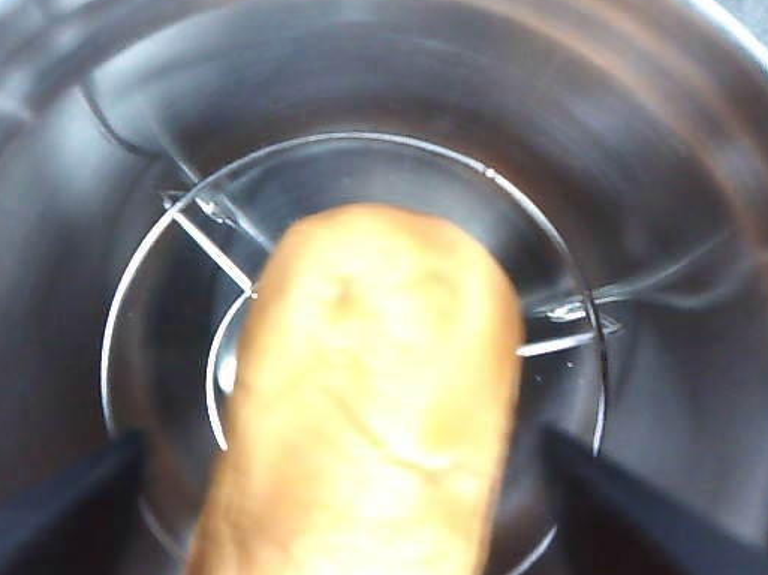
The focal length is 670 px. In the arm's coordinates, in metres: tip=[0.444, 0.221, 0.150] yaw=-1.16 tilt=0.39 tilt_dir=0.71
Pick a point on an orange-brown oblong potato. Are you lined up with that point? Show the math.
Orange-brown oblong potato: at (367, 440)
Spot straight below the gripper: (346, 449)
Offset right in the picture ≈ 0.006 m
Offset up in the picture ≈ 0.005 m
Picture right, in the arm's axes = (cos(yaw), sin(yaw)) = (cos(-1.16), sin(-1.16)) = (0.399, -0.917)
Picture up, in the arm's axes = (-sin(yaw), cos(yaw)) = (0.917, 0.399)
Move = offset right × picture right + offset up × picture up = 0.006 × (0.399, -0.917) + 0.005 × (0.917, 0.399) = (0.007, -0.004) m
New position = tip + move = (0.444, 0.221) + (0.007, -0.004) = (0.451, 0.217) m
Distance to move = √(0.007² + (-0.004)²) = 0.008 m
Lined up (within 0.02 m)? 0.008 < 0.02, so yes
